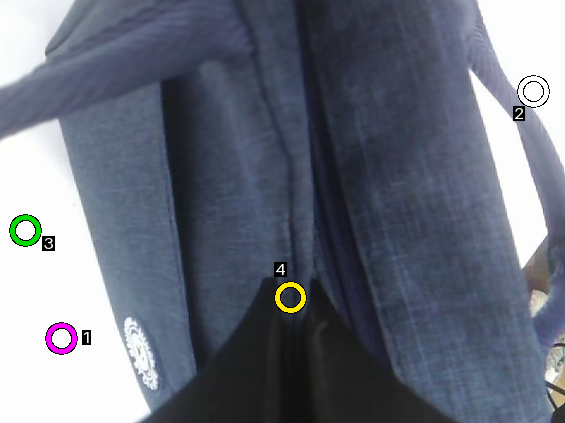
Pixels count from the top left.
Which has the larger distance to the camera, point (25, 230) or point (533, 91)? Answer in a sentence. Point (533, 91) is the farther one.
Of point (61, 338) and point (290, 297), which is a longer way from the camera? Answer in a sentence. Point (61, 338) is deeper.
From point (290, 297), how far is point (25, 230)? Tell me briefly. approx 0.228 meters
